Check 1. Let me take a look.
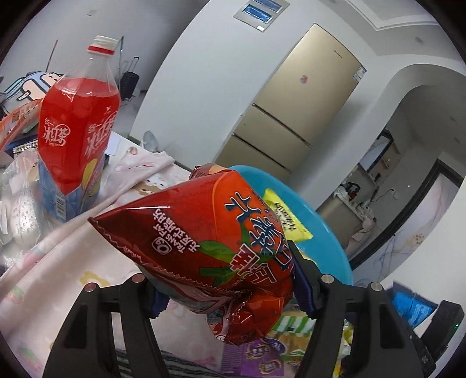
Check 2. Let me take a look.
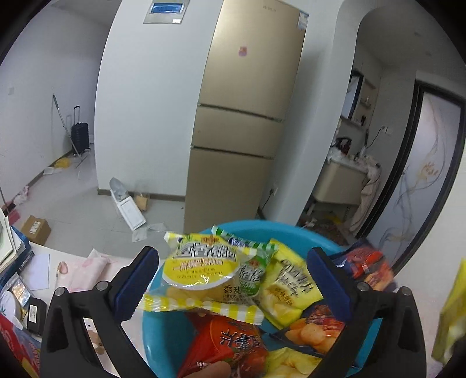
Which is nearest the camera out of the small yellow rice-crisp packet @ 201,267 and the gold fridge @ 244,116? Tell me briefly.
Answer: the small yellow rice-crisp packet
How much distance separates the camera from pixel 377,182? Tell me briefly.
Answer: Around 57.7 inches.
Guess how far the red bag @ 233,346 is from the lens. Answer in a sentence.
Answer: It's about 4.9 inches away.
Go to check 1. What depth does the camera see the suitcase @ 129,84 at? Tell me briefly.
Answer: 87.5 inches, roughly.
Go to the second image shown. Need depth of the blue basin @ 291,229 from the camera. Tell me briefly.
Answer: Maybe 12.5 inches.
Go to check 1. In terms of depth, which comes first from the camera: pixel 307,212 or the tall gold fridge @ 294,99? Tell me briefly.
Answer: pixel 307,212
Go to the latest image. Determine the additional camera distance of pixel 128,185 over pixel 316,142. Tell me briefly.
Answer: Estimated 14.3 inches.
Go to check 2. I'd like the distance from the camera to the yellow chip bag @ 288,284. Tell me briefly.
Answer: Around 8.7 inches.
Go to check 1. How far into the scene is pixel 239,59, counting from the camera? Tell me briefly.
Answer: Maybe 50.5 inches.
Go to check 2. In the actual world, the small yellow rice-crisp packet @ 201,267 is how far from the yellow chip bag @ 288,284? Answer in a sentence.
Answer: I'd say 5.5 inches.
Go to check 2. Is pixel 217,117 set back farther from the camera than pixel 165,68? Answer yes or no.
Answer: No
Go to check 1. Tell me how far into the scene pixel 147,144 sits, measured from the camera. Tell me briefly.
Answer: 58.6 inches.
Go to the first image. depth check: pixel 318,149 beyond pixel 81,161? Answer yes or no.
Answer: Yes
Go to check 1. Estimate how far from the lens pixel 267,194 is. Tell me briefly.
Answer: Close to 15.3 inches.
